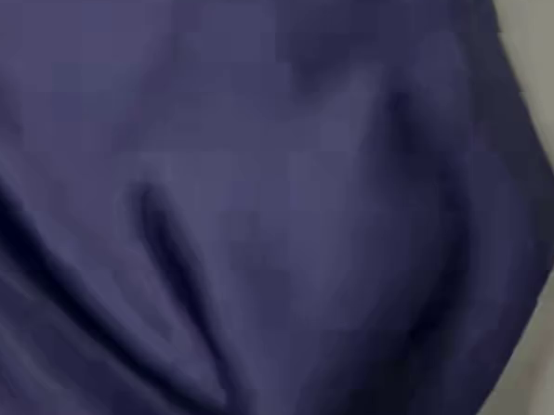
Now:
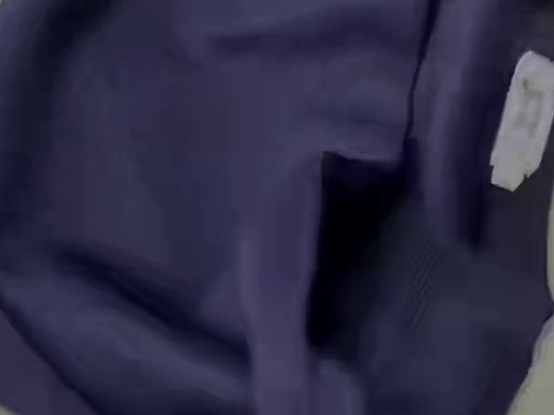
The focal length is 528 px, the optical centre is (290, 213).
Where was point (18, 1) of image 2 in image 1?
moved
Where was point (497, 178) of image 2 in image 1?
moved
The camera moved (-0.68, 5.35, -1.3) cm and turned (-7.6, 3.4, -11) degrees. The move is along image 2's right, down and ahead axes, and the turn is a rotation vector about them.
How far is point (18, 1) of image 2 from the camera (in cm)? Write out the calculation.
In image 1: it moved, so can't triangulate
Estimated depth ≈ 16.9 cm
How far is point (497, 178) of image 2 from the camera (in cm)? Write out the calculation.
In image 1: it moved, so can't triangulate
Estimated depth ≈ 18.0 cm
